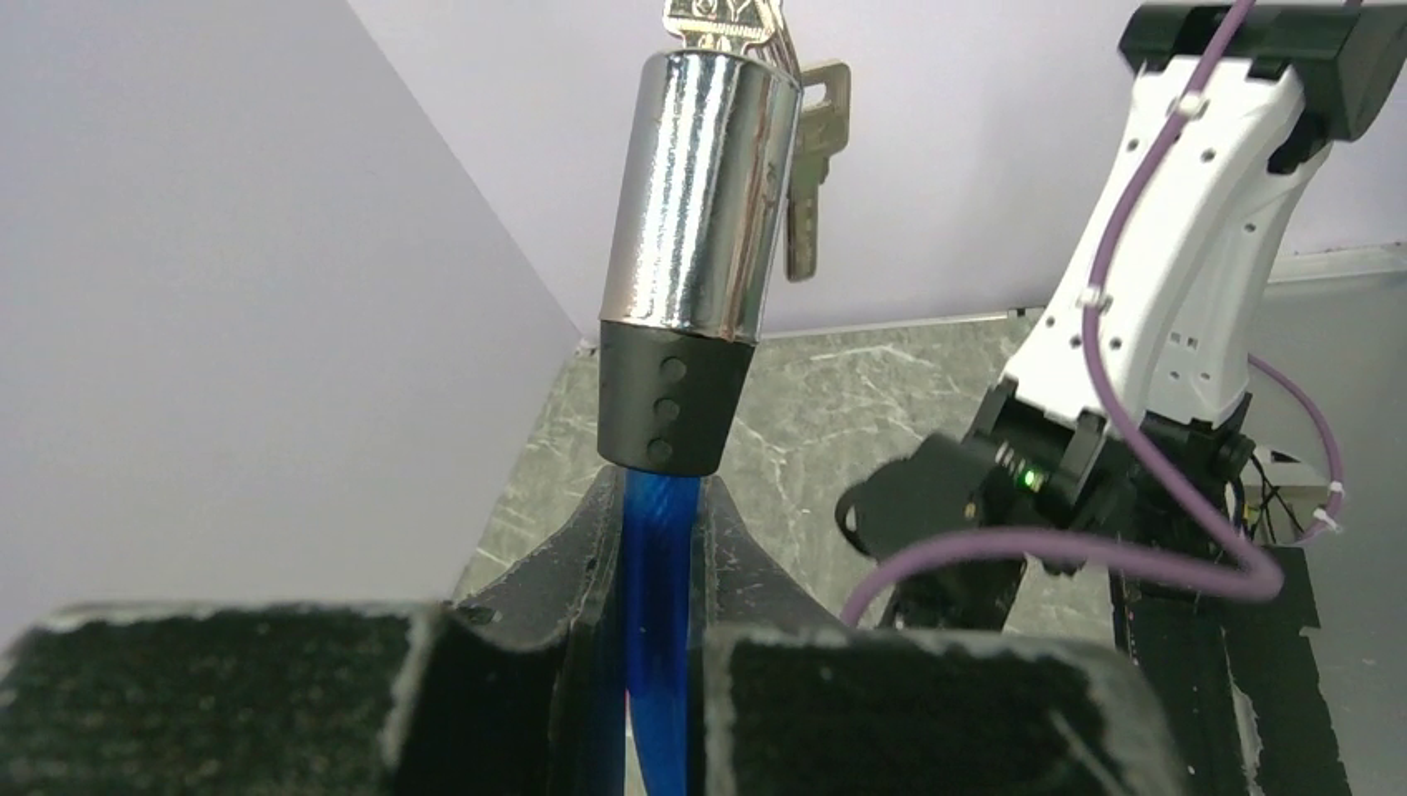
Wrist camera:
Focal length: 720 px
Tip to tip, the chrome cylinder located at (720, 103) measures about 4 cm.
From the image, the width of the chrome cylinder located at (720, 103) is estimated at 2 cm.
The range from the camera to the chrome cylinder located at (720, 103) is 10 cm.
